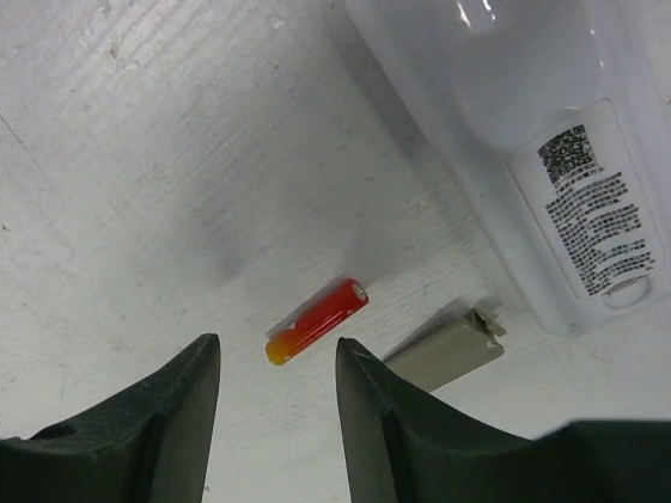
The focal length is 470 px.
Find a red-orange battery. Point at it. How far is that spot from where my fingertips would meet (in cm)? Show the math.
Where the fingertips would meet: at (276, 344), depth: about 14.9 cm
Red-orange battery: at (348, 298), depth: about 15.8 cm
Ahead = object depth - fingertip depth = 15.8 - 14.9 = 0.9 cm
Right of the fingertips: about 2.4 cm
Down from the fingertips: about -1.4 cm
Total distance = sqrt(ahead^2 + right^2 + down^2) = sqrt(0.9^2 + 2.4^2 + (-1.4)^2) = 2.9 cm
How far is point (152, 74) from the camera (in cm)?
12.4
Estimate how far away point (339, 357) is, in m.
0.136
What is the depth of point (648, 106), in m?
0.107
